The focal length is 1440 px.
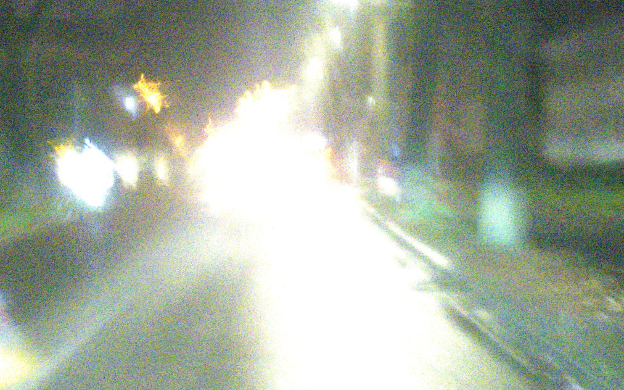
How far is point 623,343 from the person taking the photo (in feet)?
33.7

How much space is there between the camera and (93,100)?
4038 cm

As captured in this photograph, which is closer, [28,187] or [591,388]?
[591,388]

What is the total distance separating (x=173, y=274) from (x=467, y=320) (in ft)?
17.0

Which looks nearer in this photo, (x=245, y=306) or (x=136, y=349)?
(x=136, y=349)

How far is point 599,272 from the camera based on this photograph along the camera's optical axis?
1486 cm

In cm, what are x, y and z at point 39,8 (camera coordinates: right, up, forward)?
(-598, 408, 3156)

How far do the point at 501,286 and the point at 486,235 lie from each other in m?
7.11

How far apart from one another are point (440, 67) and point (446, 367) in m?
19.1

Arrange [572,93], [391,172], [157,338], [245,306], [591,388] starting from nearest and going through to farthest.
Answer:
[591,388]
[157,338]
[245,306]
[391,172]
[572,93]

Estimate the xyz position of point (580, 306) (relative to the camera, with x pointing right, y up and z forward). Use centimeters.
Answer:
(224, -92, 1204)

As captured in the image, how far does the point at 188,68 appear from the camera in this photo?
69758 millimetres

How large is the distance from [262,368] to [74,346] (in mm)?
1820

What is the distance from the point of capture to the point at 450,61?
28652 mm

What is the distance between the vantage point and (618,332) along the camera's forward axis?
10.9 meters

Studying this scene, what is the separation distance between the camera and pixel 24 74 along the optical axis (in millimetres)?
31369

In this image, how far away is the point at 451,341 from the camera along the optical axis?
11.2 metres

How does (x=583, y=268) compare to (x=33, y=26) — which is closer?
(x=583, y=268)

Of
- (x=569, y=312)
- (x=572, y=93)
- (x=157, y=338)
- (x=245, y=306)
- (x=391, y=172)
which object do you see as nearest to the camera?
(x=157, y=338)

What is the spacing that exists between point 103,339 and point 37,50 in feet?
69.8

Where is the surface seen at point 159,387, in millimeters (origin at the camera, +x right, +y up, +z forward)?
(-921, -1158, 8744)

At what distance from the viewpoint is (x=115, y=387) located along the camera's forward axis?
902 cm

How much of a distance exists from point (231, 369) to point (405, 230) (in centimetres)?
1537
